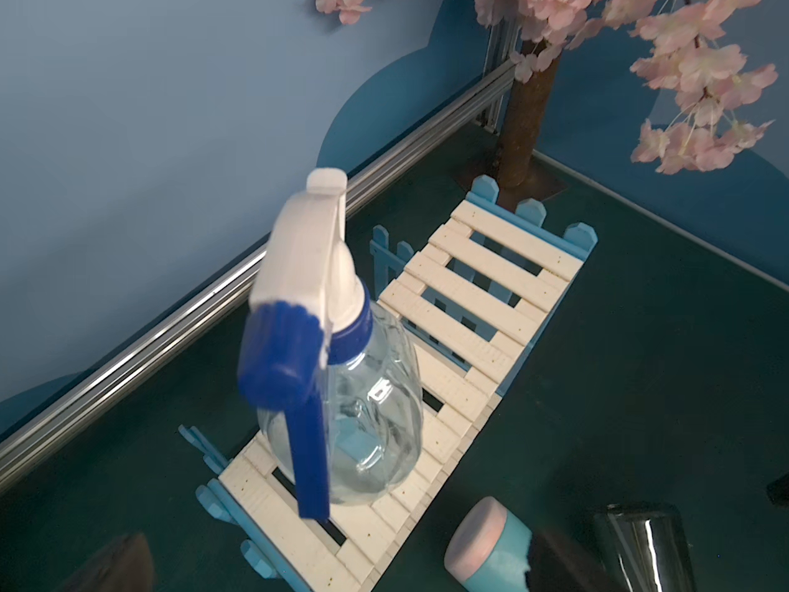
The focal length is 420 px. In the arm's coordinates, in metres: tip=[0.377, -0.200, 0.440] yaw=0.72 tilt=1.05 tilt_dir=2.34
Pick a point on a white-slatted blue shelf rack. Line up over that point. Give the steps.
White-slatted blue shelf rack: at (476, 292)
Going straight down, the gripper lands at: (366, 561)
Offset right in the picture ≈ 0.087 m
Offset up in the picture ≈ 0.157 m
Picture right, in the arm's axes = (cos(yaw), sin(yaw)) = (cos(0.72), sin(0.72)) = (0.752, 0.659)
Picture up, in the arm's axes = (-sin(yaw), cos(yaw)) = (-0.659, 0.752)
Move = offset right × picture right + offset up × picture up = 0.087 × (0.752, 0.659) + 0.157 × (-0.659, 0.752) = (-0.038, 0.175) m
New position = tip + move = (0.377, -0.200) + (-0.038, 0.175) = (0.339, -0.025) m
Distance to move = √((-0.038)² + 0.175²) = 0.179 m
Lined up before the move (within 0.02 m)? 0.179 ≥ 0.02, so no
